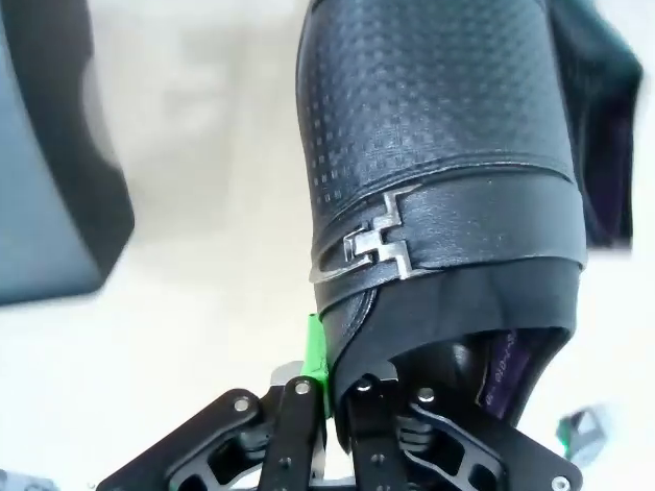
> does the camera sit more than 200 millimetres from point (357, 212)
Reply YES or NO.
NO
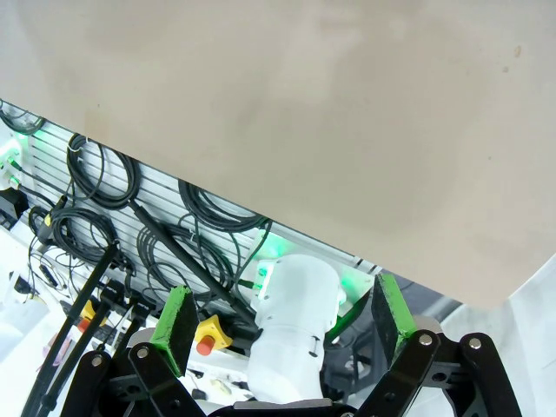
> does the camera sit more than 700 millimetres from point (420, 182)
Reply YES or NO.
NO
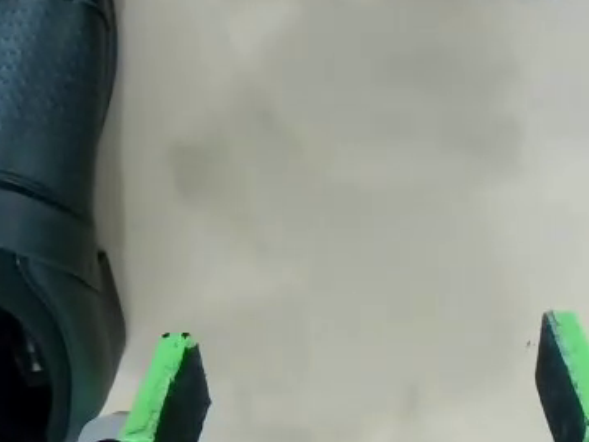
> does the camera sit more than 200 millimetres from point (181, 362)
Reply YES or NO.
NO
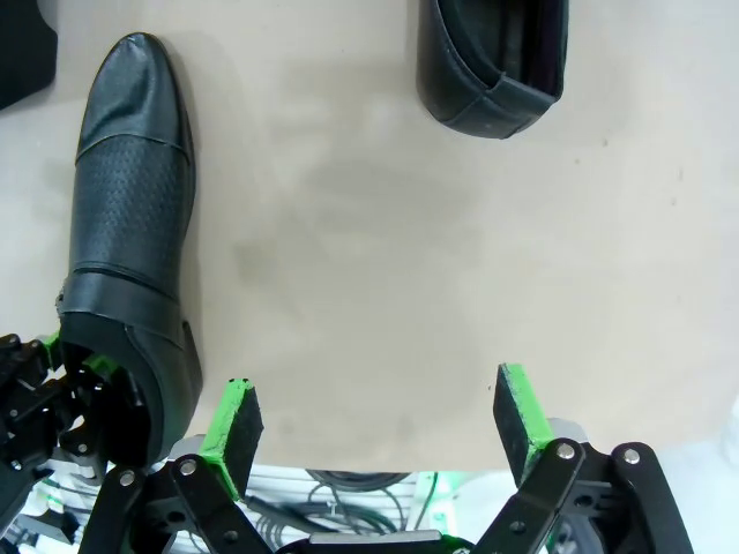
> does the camera sit more than 1800 millimetres from point (701, 471)
Reply YES or NO.
NO
